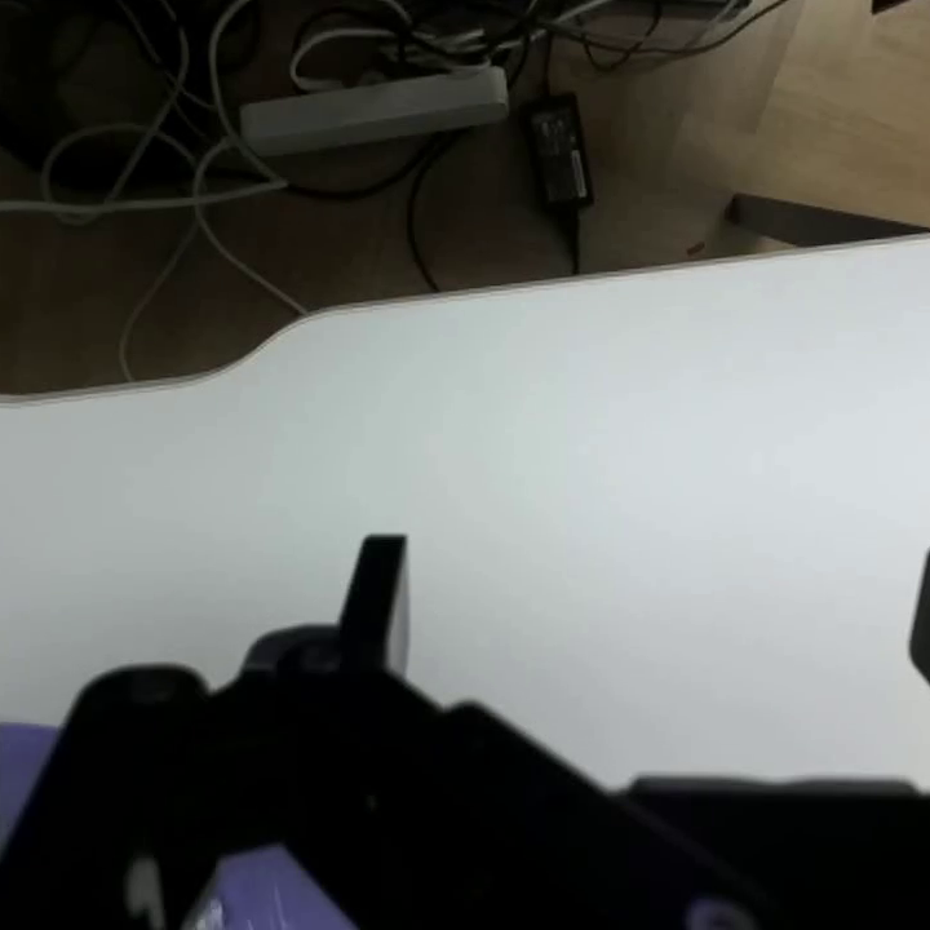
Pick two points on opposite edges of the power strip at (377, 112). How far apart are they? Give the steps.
Real size ≈ 36.0 cm
Endpoints: (242, 132), (507, 93)
Apparent size = sqrt((507 - 242)^2 + (132 - 93)^2) = 268 px
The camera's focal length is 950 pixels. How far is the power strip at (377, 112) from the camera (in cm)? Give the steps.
Depth = focal length * real size / apparent size = 950 * 36.0 / 268 = 127.6 cm
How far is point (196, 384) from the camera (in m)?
0.534
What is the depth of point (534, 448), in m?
0.549
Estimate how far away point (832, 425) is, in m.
0.549
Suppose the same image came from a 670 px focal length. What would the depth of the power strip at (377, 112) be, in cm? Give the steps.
Depth = focal length * real size / apparent size = 670 * 36.0 / 268 = 90.0 cm
